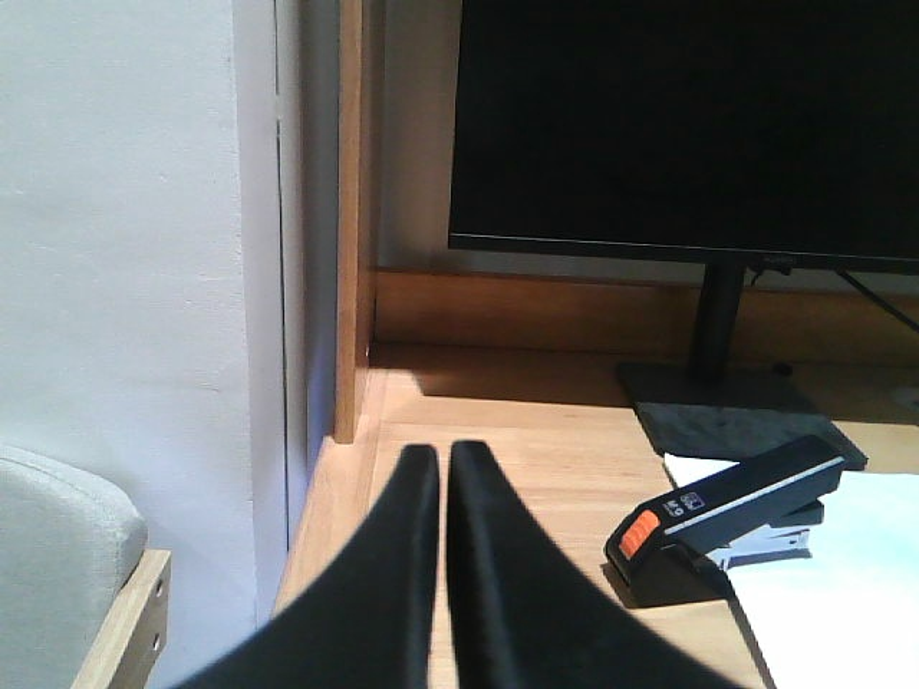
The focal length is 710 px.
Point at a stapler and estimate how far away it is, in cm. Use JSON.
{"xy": [754, 510], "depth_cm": 42.6}
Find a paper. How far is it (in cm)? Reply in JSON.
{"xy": [834, 616], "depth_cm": 41.5}
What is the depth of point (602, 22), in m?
0.52
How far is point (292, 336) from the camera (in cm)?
67.6
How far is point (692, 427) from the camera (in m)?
0.62
